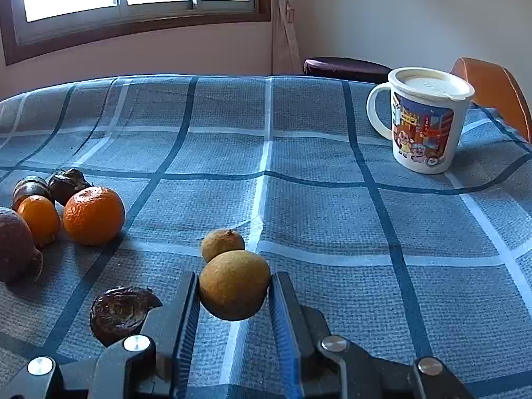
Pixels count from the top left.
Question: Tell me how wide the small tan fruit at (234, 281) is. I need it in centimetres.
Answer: Approximately 2.5 centimeters.

